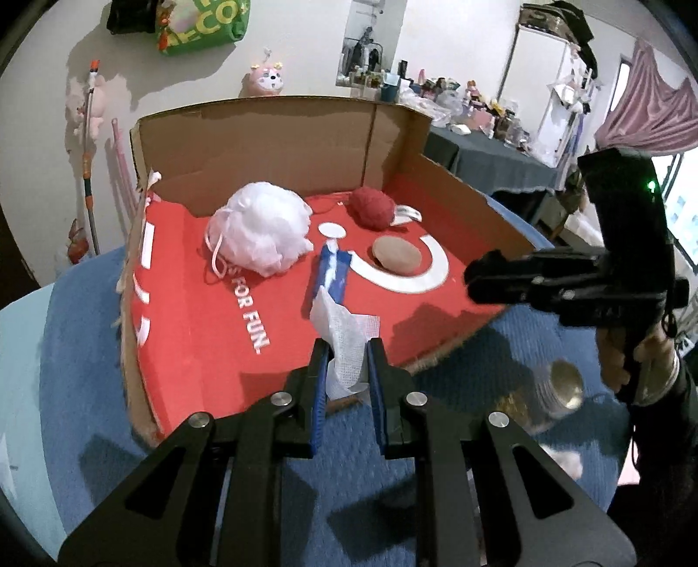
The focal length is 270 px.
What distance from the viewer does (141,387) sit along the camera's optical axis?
0.10 m

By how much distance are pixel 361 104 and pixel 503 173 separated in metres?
0.93

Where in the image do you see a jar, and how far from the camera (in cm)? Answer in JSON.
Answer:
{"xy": [561, 391], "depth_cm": 11.6}

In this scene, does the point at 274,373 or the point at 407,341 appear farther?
the point at 407,341

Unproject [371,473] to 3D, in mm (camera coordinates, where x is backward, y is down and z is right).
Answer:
(-139, 125, 16)

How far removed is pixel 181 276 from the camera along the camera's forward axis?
200mm

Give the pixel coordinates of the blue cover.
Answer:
[79,340]

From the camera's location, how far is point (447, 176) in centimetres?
31.6

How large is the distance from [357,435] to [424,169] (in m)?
0.34

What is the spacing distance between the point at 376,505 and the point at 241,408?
0.11 metres

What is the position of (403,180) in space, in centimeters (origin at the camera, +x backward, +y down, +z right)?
(-38.5, -14.9, 8.7)

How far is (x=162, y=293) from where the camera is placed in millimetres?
172

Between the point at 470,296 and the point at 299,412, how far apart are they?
14.2 cm

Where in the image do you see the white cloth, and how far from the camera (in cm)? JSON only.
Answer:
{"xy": [347, 345], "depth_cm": 12.1}

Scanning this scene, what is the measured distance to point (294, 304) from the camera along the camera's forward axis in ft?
0.73

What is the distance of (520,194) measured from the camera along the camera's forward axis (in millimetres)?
1458

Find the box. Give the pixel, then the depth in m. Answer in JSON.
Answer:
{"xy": [279, 135], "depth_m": 0.267}

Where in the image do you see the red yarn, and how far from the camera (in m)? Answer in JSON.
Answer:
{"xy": [373, 207], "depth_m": 0.314}

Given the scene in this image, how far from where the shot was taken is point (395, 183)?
0.39 metres

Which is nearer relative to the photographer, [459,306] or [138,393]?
[138,393]

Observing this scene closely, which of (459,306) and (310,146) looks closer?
(459,306)

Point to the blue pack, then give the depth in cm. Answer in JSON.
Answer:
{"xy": [332, 275], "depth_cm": 22.5}

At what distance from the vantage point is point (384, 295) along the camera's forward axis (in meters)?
0.24
